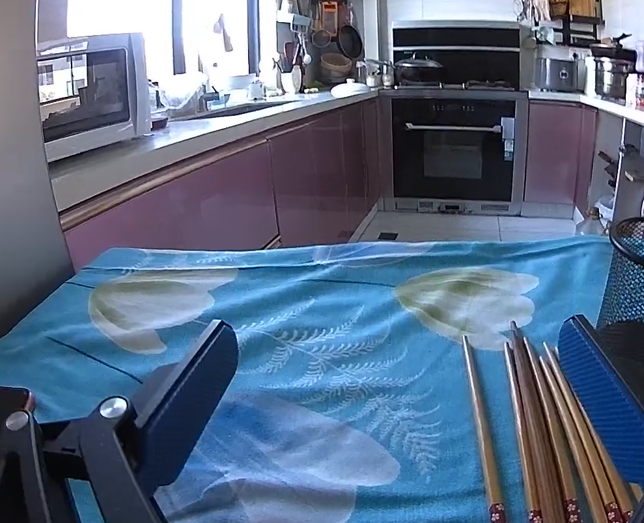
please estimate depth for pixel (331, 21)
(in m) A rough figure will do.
2.5 m
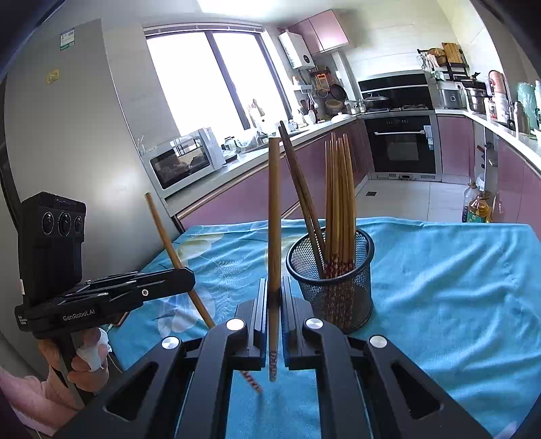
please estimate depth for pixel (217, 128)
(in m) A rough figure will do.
1.6 m
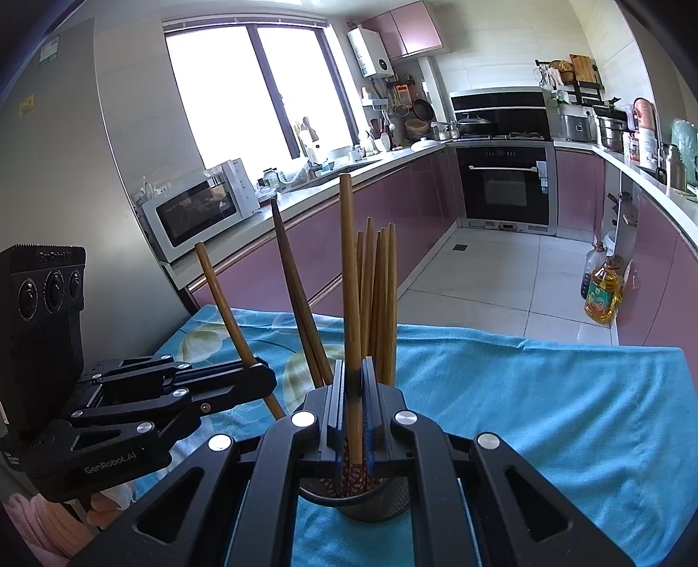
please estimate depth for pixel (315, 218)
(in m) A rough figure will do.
1.0 m
